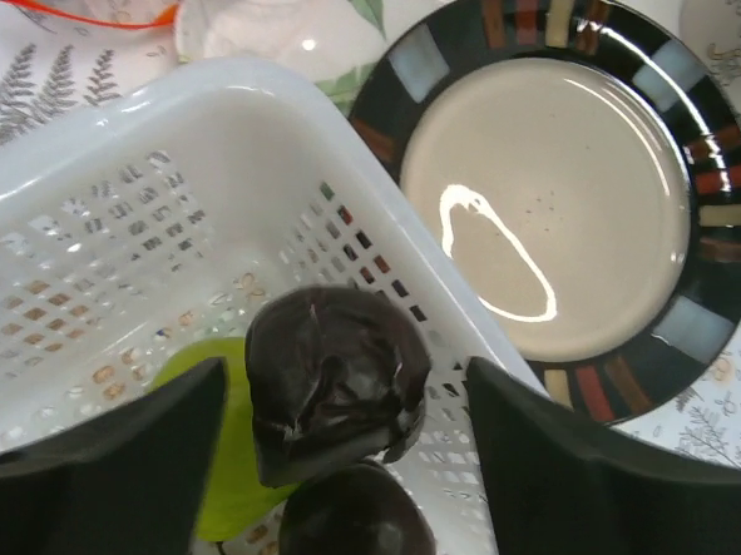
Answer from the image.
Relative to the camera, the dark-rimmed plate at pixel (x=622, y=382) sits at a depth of 9.6 in.
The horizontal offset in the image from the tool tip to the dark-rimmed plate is 5.4 in right.
